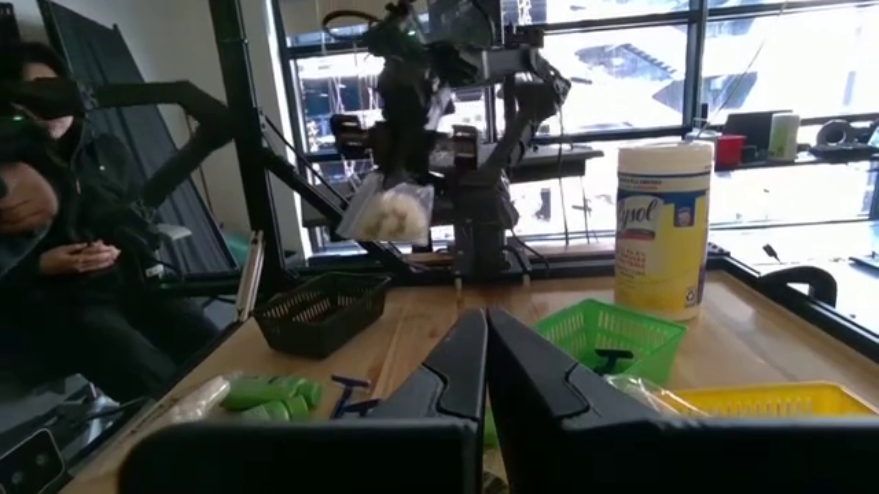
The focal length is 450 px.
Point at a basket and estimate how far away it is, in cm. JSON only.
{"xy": [331, 295], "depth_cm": 67.2}
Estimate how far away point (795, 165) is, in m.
2.136
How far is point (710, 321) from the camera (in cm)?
53.7
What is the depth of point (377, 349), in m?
0.537
